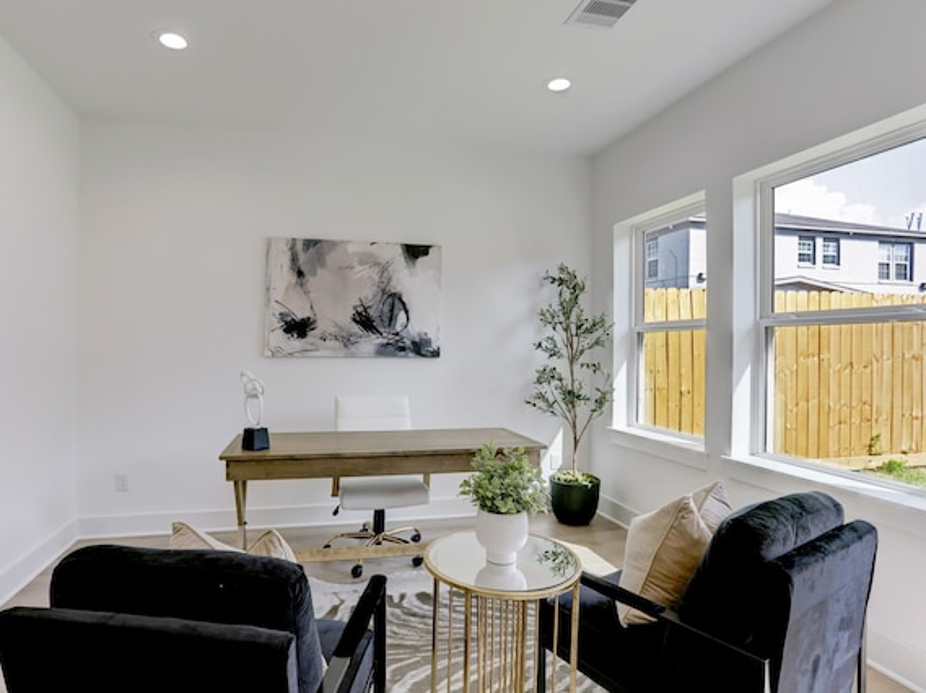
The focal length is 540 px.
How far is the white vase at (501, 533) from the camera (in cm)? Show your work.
Edge pixels: (501, 513), (501, 565)
Physical size ≈ 15.8 cm
Apparent size = 565 - 513 = 52 px
Distance from the camera = focal length * physical size / apparent size = 540 * 15.8 / 52 = 164.1 cm
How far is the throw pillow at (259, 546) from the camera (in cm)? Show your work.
Edge pixels: (170, 533), (291, 547)
Physical size ≈ 30.3 cm
Apparent size = sqrt((291 - 170)^2 + (547 - 533)^2) = 122 px
Distance from the camera = focal length * physical size / apparent size = 540 * 30.3 / 122 = 134.1 cm
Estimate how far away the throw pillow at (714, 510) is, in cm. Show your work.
Edge pixels: (693, 492), (714, 533)
Physical size ≈ 14.9 cm
Apparent size = sqrt((714 - 693)^2 + (533 - 492)^2) = 46 px
Distance from the camera = focal length * physical size / apparent size = 540 * 14.9 / 46 = 174.9 cm
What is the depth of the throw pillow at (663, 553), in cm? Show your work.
Edge pixels: (690, 495), (621, 624)
Physical size ≈ 41.8 cm
Apparent size = sqrt((690 - 621)^2 + (624 - 495)^2) = 146 px
Distance from the camera = focal length * physical size / apparent size = 540 * 41.8 / 146 = 154.6 cm
